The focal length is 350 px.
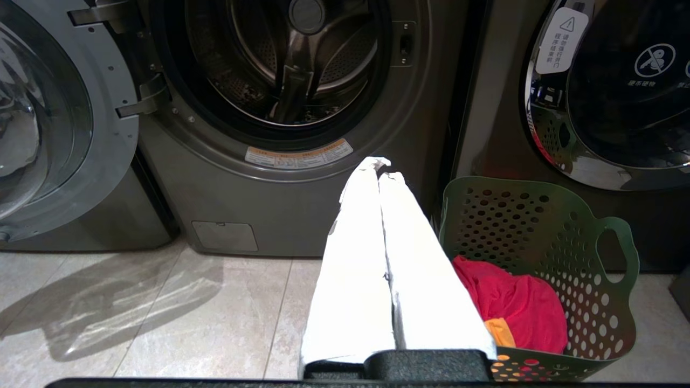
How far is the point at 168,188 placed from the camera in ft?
2.71

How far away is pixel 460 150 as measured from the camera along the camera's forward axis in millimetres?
744

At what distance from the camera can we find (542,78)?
587 millimetres

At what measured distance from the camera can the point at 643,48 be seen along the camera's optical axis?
54.4 cm

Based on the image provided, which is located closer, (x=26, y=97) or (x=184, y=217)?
(x=26, y=97)

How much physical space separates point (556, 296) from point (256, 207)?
67.2 centimetres

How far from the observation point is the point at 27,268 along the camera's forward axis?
99.0 cm

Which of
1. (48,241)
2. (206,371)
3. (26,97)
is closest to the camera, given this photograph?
(26,97)

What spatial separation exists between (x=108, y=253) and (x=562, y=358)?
112.6 centimetres

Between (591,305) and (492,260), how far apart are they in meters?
0.28

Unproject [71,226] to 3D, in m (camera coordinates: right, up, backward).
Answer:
(-0.729, -0.083, -0.936)

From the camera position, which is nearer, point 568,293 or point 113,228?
point 568,293

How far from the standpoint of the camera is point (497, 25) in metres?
0.56

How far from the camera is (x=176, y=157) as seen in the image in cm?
76.1

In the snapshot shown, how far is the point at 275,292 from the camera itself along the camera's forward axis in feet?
2.96

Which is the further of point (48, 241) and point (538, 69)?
point (48, 241)

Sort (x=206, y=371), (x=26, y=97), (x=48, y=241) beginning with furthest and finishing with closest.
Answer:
1. (x=48, y=241)
2. (x=206, y=371)
3. (x=26, y=97)

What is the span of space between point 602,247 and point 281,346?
688 mm

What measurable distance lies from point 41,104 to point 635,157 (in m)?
1.05

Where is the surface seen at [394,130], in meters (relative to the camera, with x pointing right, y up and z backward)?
(0.102, 0.130, -0.708)

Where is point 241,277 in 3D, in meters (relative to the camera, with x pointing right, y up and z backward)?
(-0.275, -0.220, -0.943)

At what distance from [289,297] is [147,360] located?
342 mm

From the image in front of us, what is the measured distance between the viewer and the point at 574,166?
68.6cm
